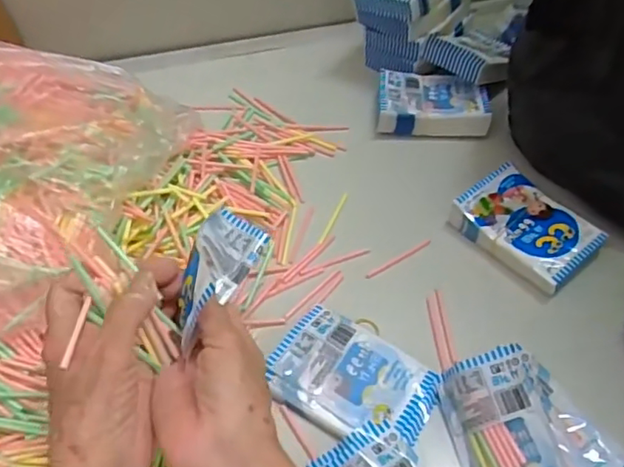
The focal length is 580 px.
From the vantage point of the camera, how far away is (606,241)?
1.557ft

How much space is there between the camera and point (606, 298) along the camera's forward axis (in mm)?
457

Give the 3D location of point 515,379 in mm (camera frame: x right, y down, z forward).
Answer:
(132, 95, 379)

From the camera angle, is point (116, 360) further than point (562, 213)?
No

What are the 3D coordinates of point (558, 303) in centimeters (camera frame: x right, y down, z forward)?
(21.1, 6.0, 50.1)

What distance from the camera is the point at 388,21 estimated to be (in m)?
0.576

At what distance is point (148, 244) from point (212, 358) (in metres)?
0.182

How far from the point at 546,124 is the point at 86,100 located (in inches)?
15.50

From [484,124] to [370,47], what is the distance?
155 mm

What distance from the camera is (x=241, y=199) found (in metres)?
0.511

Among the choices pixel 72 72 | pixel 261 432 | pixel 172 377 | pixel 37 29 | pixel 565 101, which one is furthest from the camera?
pixel 37 29

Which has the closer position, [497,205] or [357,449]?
[357,449]

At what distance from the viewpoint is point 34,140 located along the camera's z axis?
470 millimetres

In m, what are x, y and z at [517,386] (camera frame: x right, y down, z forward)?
(0.132, 0.099, 0.377)

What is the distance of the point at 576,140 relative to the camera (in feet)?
1.532

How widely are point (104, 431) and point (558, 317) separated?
379 millimetres

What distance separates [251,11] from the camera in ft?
2.810

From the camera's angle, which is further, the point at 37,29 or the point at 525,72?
the point at 37,29

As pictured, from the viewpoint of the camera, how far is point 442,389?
16.13 inches

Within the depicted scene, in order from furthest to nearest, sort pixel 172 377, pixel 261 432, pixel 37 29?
pixel 37 29 → pixel 172 377 → pixel 261 432

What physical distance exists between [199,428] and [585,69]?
0.367m

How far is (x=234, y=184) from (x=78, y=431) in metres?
0.274

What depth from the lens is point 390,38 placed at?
59.0 centimetres
